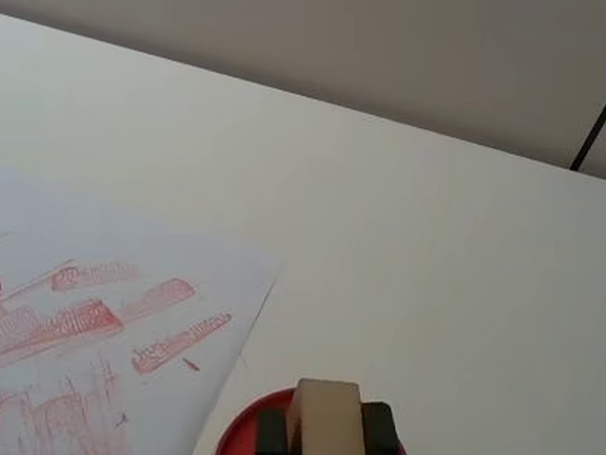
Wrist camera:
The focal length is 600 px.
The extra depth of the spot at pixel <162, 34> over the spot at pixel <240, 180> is 7.7 centimetres.
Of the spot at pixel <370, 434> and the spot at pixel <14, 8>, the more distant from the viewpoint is the spot at pixel <14, 8>.
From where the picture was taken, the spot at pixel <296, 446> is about 15.9 centimetres away.
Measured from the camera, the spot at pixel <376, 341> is 24.2 centimetres away.
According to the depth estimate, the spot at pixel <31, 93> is 32.6 centimetres from the camera.
